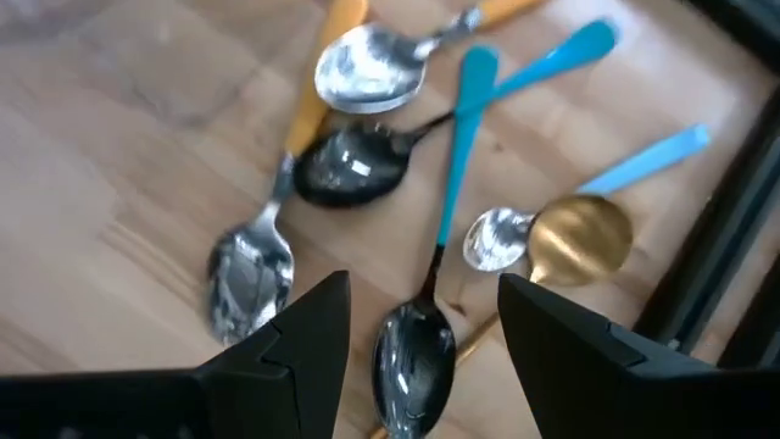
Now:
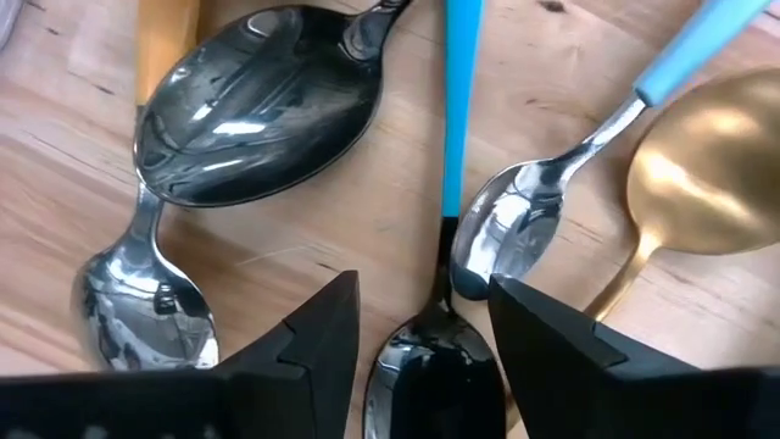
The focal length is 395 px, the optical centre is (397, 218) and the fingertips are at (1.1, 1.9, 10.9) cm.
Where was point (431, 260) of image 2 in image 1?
[425, 268]
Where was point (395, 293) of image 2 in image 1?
[397, 285]
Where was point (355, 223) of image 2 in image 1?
[380, 238]
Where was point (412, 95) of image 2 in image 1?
[425, 177]
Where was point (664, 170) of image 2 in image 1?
[547, 235]
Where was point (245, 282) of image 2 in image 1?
[309, 262]
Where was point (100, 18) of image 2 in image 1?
[270, 107]
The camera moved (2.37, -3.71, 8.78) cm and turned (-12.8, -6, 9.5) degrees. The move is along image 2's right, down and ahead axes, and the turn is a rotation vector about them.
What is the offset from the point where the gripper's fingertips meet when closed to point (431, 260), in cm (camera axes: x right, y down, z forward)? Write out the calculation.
Same point in image 1: (425, 268)
Lens distortion: small
Without the rotation = (425, 268) rotated by (12.8, 6, -9.5) degrees = (468, 171)
Parallax in y = 171 - 260 = -89 px
Pixels from centre = 171 - 218 = -47 px
Depth = (focal length · move down - pixels from centre · move ahead) / parallax = (395 · (-3.71) - (-47) · 8.78) / (-89) = (-1465.45 - (-412.66)) / (-89) = -1052.79 / (-89) = 11.8 cm
Right of the camera = (x - centre x) · depth / focal length = (431 - 397) · 11.8 / 395 = 1.0 cm
Down from the camera = (y - centre y) · depth / focal length = (260 - 218) · 11.8 / 395 = 1.3 cm
Offset = (right, down, depth) - fingertips = (1.0, 1.3, 11.8) - (1.1, 1.9, 10.9) = (-0.1, -0.6, 0.9) cm
Would the fingertips close on that exact spot? maybe
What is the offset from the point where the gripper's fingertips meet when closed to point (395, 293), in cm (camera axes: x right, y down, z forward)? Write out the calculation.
Same point in image 1: (397, 285)
Lens distortion: small
Without the rotation = (397, 285) rotated by (12.8, 6, -9.5) degrees = (442, 192)
Parallax in y = 192 - 293 = -101 px
Pixels from centre = 192 - 218 = -26 px
Depth = (focal length · move down - pixels from centre · move ahead) / parallax = (395 · (-3.71) - (-26) · 8.78) / (-101) = (-1465.45 - (-228.28)) / (-101) = -1237.17 / (-101) = 12.2 cm
Right of the camera = (x - centre x) · depth / focal length = (395 - 397) · 12.2 / 395 = -0.1 cm
Down from the camera = (y - centre y) · depth / focal length = (293 - 218) · 12.2 / 395 = 2.3 cm
Offset = (right, down, depth) - fingertips = (-0.1, 2.3, 12.2) - (1.1, 1.9, 10.9) = (-1.2, 0.4, 1.3) cm
Would the fingertips close on that exact spot? maybe
